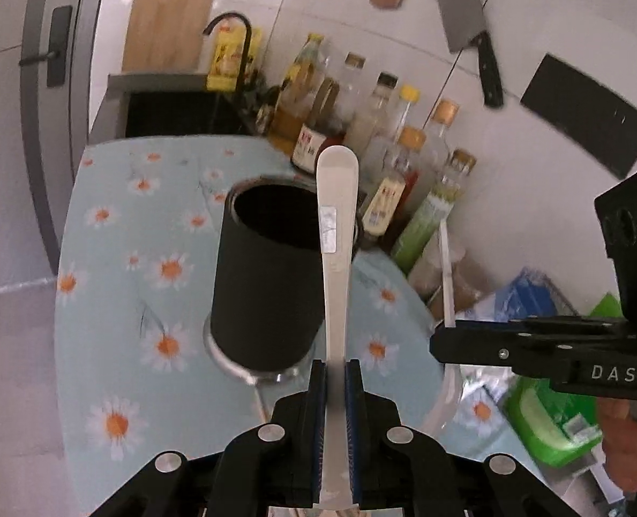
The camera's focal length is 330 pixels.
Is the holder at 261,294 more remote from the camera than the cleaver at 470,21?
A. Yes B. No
B. No
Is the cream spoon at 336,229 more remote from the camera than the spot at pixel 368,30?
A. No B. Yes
A. No
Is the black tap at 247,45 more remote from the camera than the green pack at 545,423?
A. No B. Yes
B. Yes
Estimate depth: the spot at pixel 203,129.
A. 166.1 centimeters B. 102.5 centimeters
B. 102.5 centimeters
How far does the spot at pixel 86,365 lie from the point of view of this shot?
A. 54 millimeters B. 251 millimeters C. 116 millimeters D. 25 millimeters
B. 251 millimeters
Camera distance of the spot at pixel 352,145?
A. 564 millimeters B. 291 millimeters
A. 564 millimeters
